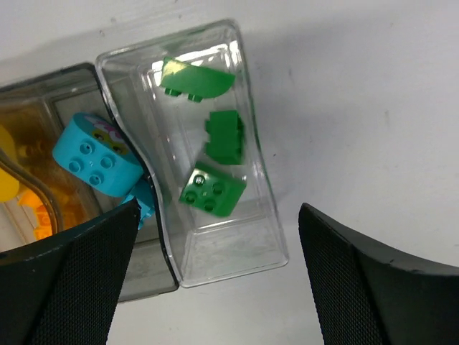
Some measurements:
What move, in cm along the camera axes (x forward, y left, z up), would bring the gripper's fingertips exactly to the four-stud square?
7.2, 0.7, 0.5

